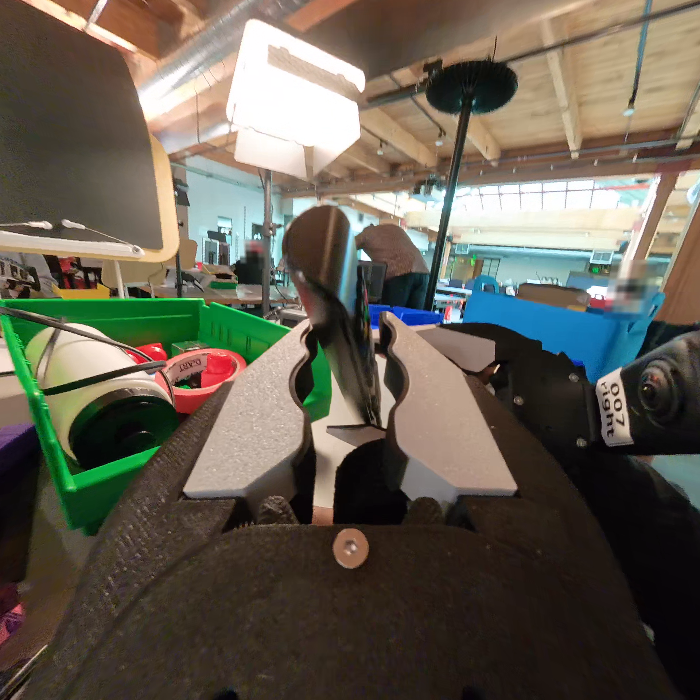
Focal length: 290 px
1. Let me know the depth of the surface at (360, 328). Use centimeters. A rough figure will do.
approximately 11 centimeters
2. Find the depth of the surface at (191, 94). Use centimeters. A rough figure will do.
approximately 346 centimeters
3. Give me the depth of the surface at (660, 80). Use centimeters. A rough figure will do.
approximately 317 centimeters
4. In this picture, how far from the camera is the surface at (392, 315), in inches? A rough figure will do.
approximately 5 inches
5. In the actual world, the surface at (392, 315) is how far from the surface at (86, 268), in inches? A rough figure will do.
approximately 115 inches
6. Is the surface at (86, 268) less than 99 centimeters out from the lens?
nope
